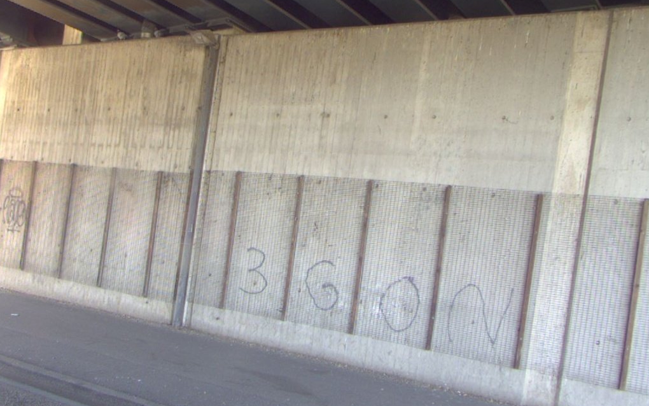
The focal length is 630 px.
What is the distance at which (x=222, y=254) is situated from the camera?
950 cm

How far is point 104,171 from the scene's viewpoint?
1077 cm

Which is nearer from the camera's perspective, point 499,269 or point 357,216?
point 499,269

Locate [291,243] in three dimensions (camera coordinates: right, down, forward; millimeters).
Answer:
(-482, 554, 8971)

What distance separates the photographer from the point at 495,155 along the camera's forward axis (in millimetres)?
7924

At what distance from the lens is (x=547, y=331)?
7438 mm

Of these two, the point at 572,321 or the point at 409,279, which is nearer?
the point at 572,321

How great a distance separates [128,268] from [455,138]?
5.61m

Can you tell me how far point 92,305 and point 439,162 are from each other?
6.33 metres

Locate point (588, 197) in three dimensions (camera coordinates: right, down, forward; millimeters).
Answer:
(2954, -39, 7461)

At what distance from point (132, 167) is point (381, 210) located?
14.9ft

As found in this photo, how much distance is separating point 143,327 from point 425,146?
486 centimetres

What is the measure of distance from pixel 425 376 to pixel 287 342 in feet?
6.57

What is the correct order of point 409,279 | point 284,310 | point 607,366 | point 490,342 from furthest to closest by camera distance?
1. point 284,310
2. point 409,279
3. point 490,342
4. point 607,366

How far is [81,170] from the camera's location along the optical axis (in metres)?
11.0

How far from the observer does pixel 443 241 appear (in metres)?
8.03

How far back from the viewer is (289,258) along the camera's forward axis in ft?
29.4

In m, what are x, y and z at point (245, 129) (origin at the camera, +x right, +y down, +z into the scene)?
(-1.21, -1.06, 9.55)

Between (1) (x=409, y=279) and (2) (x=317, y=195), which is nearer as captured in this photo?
(1) (x=409, y=279)

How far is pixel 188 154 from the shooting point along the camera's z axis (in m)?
9.96

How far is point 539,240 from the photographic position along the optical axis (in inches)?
297

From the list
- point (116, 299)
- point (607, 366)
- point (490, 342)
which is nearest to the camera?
point (607, 366)

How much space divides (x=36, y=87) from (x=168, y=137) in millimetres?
3588
